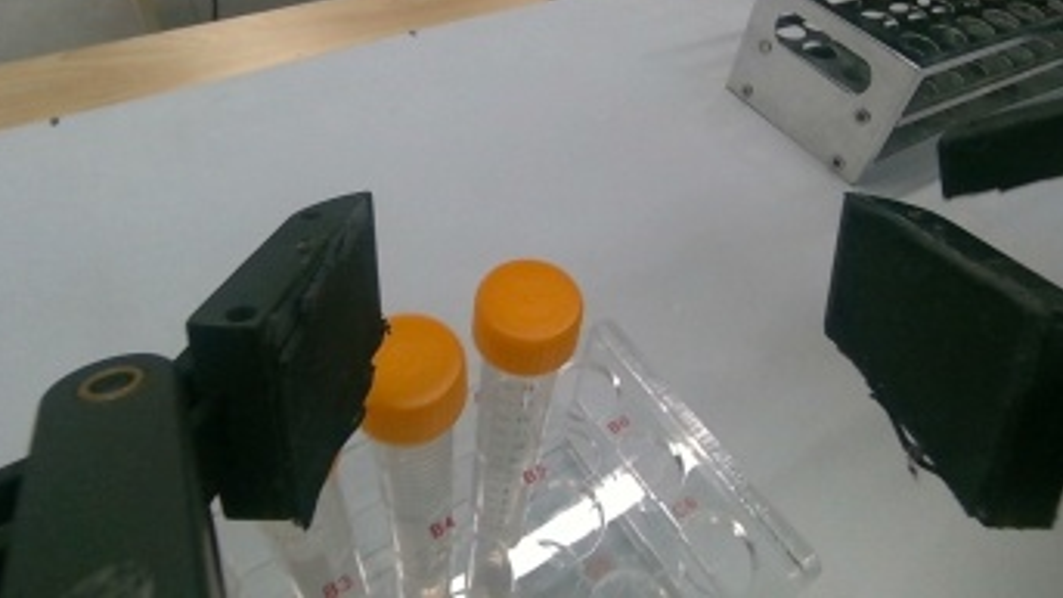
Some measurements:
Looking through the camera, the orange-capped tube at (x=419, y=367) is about five inches away.
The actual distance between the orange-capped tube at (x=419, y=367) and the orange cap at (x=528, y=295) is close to one inch.
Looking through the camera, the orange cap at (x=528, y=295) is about five inches away.
